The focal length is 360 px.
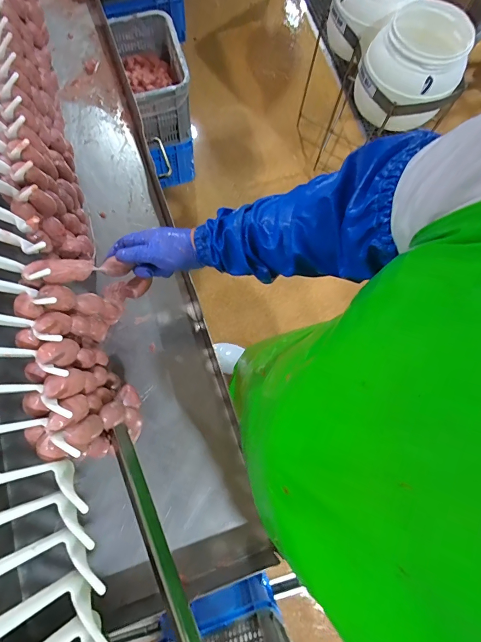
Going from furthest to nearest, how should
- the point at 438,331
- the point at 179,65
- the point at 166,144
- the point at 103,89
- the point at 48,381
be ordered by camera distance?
the point at 166,144, the point at 179,65, the point at 103,89, the point at 48,381, the point at 438,331

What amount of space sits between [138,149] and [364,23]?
2.807ft

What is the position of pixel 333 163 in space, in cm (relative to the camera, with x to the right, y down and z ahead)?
(41.7, -71.7, 164.7)

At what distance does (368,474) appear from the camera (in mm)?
254

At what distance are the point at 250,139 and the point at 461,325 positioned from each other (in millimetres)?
1661

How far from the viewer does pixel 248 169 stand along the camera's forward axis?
162.2 cm

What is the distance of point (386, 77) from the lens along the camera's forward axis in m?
1.01

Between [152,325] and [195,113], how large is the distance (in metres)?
1.40

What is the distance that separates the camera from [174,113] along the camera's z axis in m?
1.20

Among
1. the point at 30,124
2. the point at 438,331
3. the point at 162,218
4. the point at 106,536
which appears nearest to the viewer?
the point at 438,331

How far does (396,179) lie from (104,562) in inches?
27.12

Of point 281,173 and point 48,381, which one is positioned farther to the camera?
point 281,173

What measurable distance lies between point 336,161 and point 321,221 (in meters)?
1.43

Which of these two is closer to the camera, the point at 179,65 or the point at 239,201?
the point at 179,65

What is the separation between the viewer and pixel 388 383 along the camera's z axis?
0.24m

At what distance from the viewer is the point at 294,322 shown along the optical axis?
141.4cm

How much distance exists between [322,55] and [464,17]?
101.5 cm

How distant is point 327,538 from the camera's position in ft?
0.93

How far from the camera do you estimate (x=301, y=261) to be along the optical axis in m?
0.44

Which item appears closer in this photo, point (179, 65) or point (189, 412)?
point (189, 412)

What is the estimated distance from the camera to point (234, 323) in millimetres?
1413

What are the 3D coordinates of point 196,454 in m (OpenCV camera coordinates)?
(-0.084, 0.243, 0.670)

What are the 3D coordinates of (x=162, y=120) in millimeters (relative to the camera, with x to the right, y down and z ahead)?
(-273, -696, 1202)
